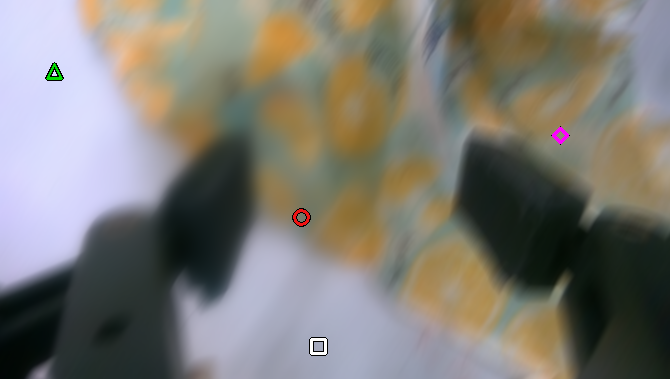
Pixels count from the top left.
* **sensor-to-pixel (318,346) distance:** 6.1 inches
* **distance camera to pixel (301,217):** 6.4 inches
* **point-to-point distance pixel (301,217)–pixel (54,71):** 6.7 inches
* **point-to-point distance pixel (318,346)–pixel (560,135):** 7.1 inches
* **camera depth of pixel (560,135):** 7.9 inches
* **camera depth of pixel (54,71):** 7.7 inches
